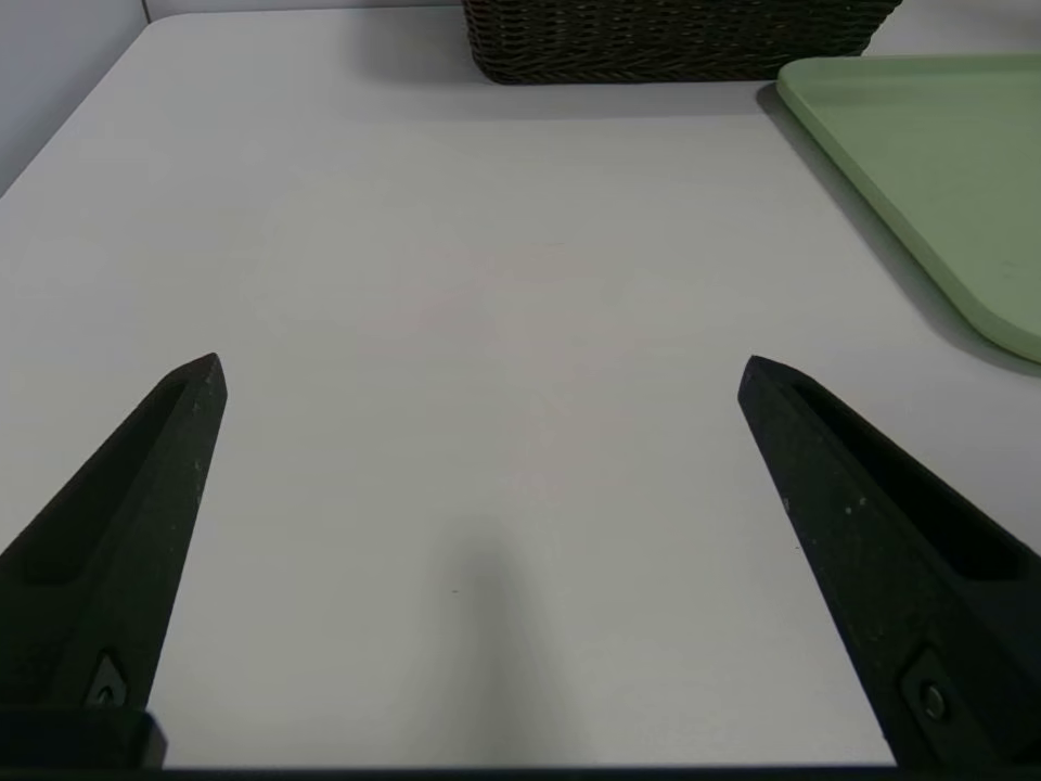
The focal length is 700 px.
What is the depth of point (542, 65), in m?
0.423
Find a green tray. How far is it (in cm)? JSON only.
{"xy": [968, 142], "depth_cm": 36.1}
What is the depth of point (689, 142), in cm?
37.4
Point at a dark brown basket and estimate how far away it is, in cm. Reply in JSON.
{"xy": [543, 41], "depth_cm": 41.1}
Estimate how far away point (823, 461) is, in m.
0.098
